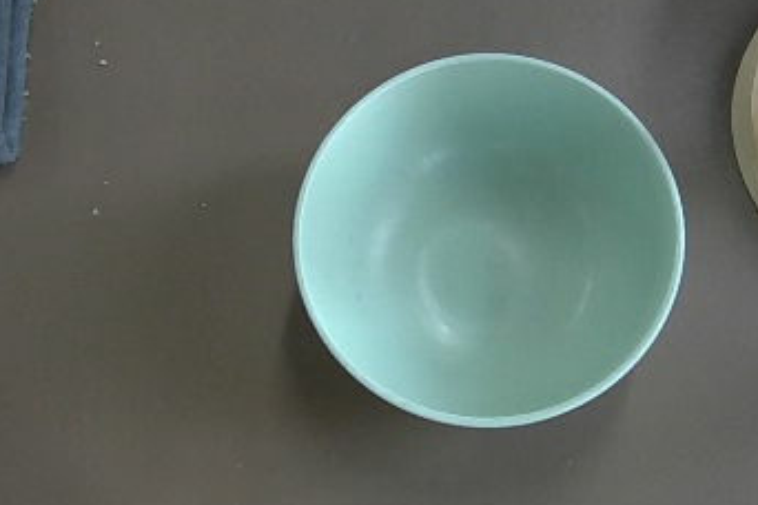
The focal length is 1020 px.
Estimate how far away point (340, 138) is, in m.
0.367
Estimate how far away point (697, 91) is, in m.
0.418
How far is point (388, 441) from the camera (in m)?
0.396
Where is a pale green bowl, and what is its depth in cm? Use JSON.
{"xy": [488, 218], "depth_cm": 40.3}
